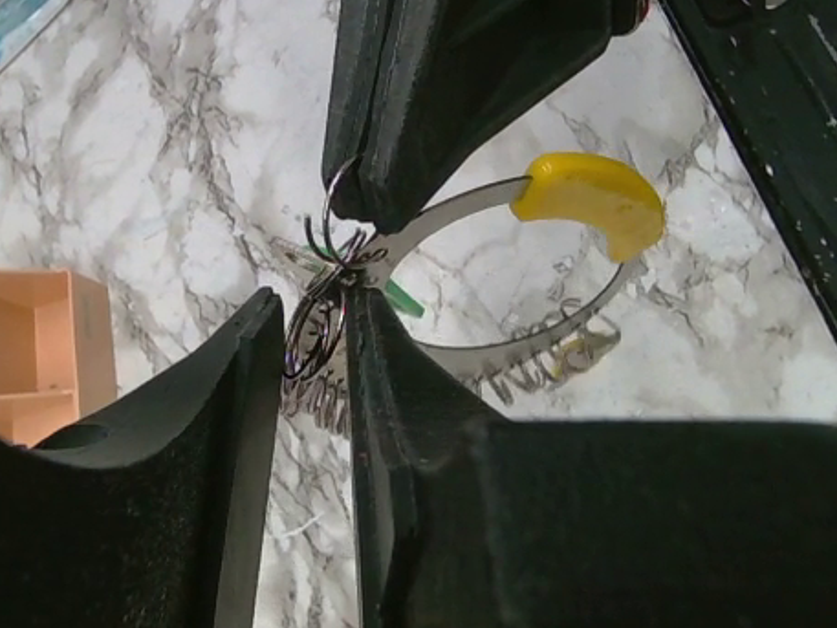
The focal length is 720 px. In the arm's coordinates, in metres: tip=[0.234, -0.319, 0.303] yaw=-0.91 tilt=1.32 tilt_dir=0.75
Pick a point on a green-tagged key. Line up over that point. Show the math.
Green-tagged key: pixel (407, 297)
Going straight down, the gripper lands at: (316, 305)
Error right in the image ≈ -0.048 m (measured parallel to the ground, though from here the point appears right of the landing spot)
Error up in the image ≈ 0.089 m
Image right, in the arm's axes = (cos(yaw), sin(yaw)) = (cos(-0.91), sin(-0.91)) = (0.614, -0.790)
Image up, in the arm's axes = (-sin(yaw), cos(yaw)) = (0.790, 0.614)
Move = error right · image right + error up · image up = -0.048 · (0.614, -0.790) + 0.089 · (0.790, 0.614) = (0.041, 0.093) m
Target = tip + move = (0.234, -0.319) + (0.041, 0.093) = (0.275, -0.226) m
Length of the move = √(0.041² + 0.093²) = 0.102 m
Lined up to begin with (within 0.02 m)? 0.102 ≥ 0.02, so no
